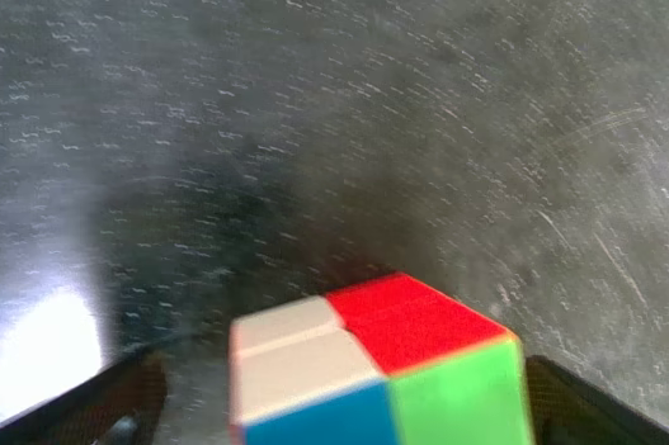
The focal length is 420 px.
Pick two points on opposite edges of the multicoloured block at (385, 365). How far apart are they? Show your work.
Physical size ≈ 5.8 cm
Edge pixels: (231, 365), (522, 365)
Size in pixels = 522 - 231 = 291 px
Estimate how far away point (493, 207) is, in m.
0.129
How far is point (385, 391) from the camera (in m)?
0.072
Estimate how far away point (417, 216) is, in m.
0.123
